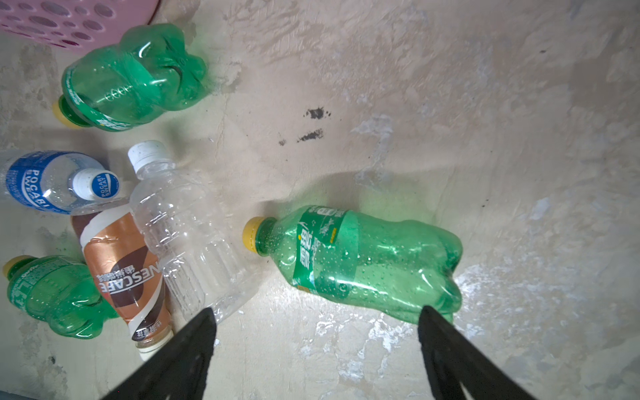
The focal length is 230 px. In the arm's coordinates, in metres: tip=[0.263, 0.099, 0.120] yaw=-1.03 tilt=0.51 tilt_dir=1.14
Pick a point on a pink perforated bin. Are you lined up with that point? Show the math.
Pink perforated bin: at (78, 25)
Spot straight below the gripper: (336, 280)
Error right in the image ~ -0.228 m
Error up in the image ~ 0.186 m
Image right, in the arm's axes = (cos(yaw), sin(yaw)) = (cos(-1.03), sin(-1.03)) = (0.515, -0.857)
Image up, in the arm's axes = (-sin(yaw), cos(yaw)) = (0.857, 0.515)
Move = error right * image right + error up * image up = -0.228 * (0.515, -0.857) + 0.186 * (0.857, 0.515) = (0.042, 0.291) m
Goal = tip + move = (0.263, 0.099) + (0.042, 0.291) = (0.305, 0.390) m
Distance to move = sqrt(0.042**2 + 0.291**2) = 0.294 m
Lined up (within 0.02 m)? 0.294 >= 0.02, so no
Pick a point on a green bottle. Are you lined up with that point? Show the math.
Green bottle: at (361, 260)
Spot straight below the gripper: (336, 280)
Error right in the image ~ 0.015 m
Error up in the image ~ 0.013 m
Image right, in the arm's axes = (cos(yaw), sin(yaw)) = (cos(-1.03), sin(-1.03)) = (0.515, -0.857)
Image up, in the arm's axes = (-sin(yaw), cos(yaw)) = (0.857, 0.515)
Move = error right * image right + error up * image up = 0.015 * (0.515, -0.857) + 0.013 * (0.857, 0.515) = (0.019, -0.006) m
Goal = tip + move = (0.263, 0.099) + (0.019, -0.006) = (0.282, 0.093) m
Distance to move = sqrt(0.019**2 + (-0.006)**2) = 0.01992 m
Lined up (within 0.02 m)? 0.01992 < 0.02, so yes
